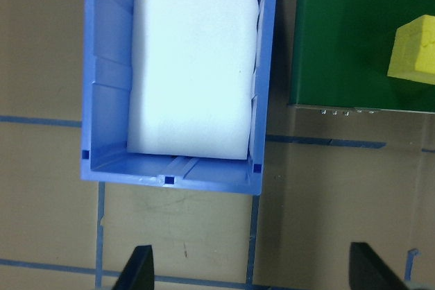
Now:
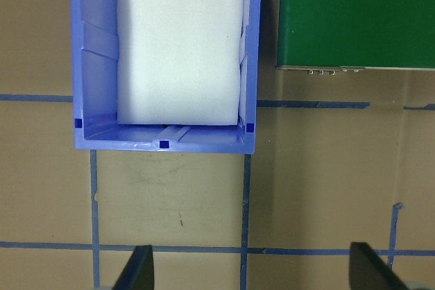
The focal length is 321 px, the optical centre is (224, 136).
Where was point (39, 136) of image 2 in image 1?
[51, 159]
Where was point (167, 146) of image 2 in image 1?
[172, 182]
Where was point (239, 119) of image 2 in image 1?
[249, 154]
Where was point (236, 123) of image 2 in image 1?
[245, 157]
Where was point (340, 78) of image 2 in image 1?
[355, 118]
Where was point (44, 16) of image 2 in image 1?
[64, 44]
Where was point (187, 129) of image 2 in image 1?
[196, 161]
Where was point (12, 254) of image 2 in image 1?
[18, 274]
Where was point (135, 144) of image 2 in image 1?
[140, 178]
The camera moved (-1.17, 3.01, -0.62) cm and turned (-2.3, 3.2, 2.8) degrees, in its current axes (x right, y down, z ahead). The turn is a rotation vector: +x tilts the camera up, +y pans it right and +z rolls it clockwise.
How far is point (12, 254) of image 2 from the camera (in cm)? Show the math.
Match in image 1: (18, 274)
Lens distortion: small
With the camera's turn undone = (18, 274) rotated by (2.3, -3.2, -2.8) degrees = (3, 274)
Parallax in y = 274 - 254 = 20 px
Pixels from centre = 274 - 136 = 138 px
Depth = (focal length × move down - pixels from centre × move ahead) / parallax = (321 × 3.01 - 138 × (-0.62)) / 20 = (966.21 - (-85.56)) / 20 = 1051.77 / 20 = 52.6 cm
